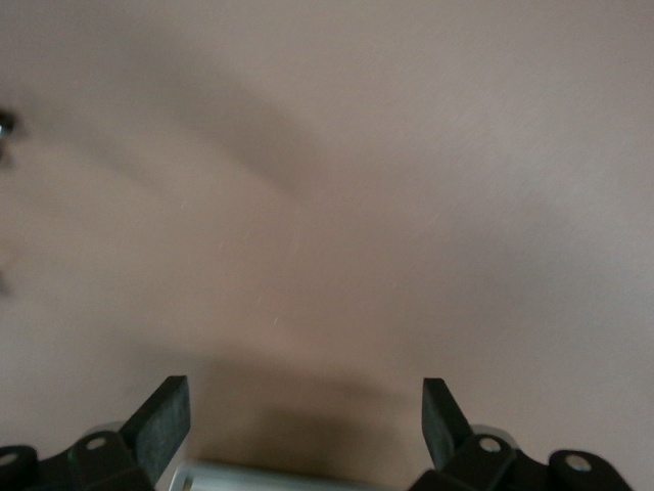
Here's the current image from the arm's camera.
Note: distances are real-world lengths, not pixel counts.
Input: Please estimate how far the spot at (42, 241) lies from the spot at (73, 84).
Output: 0.134 metres
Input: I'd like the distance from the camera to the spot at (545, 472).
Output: 0.100 metres
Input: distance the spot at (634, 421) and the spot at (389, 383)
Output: 0.260 metres
